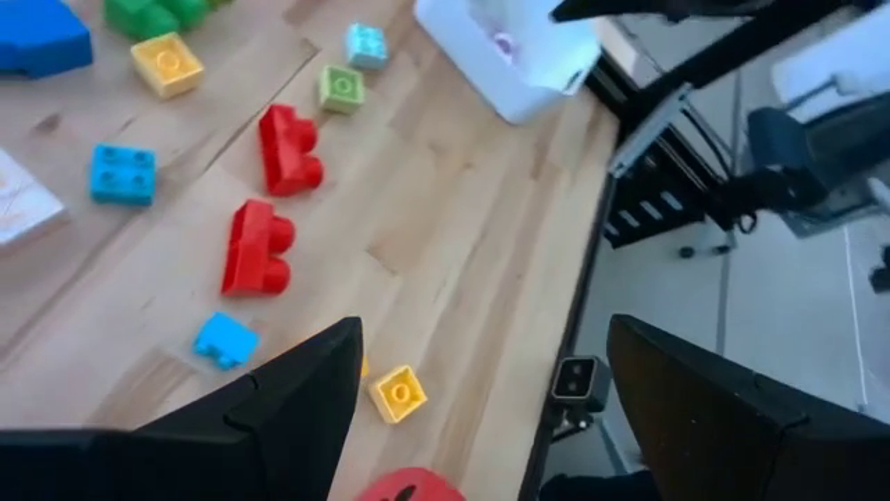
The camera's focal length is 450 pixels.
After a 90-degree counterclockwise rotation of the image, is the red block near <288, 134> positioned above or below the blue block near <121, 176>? Above
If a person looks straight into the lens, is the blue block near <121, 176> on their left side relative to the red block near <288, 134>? No
